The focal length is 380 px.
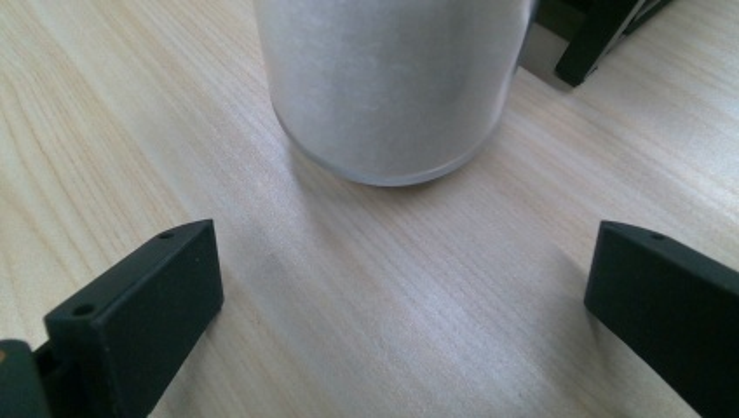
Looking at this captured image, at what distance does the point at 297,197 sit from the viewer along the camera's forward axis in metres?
0.136

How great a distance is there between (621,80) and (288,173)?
151 mm

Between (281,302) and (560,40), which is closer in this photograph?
(281,302)

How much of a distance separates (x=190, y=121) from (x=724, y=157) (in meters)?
0.211

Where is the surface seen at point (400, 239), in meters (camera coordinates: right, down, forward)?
(0.011, 0.011, 0.131)

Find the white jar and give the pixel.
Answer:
(393, 82)

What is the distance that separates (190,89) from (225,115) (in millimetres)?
21

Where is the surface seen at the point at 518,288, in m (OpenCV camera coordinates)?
(0.049, 0.026, 0.123)

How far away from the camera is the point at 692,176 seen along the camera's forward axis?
0.473ft

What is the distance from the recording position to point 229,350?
4.45 inches

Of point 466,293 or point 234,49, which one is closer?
point 466,293

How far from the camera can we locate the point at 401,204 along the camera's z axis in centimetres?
13.7

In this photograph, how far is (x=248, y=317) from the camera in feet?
0.386

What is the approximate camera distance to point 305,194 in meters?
0.137

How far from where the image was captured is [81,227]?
129mm

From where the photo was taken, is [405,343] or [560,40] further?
[560,40]

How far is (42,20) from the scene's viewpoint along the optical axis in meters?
0.172

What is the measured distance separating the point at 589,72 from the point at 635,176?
50 millimetres
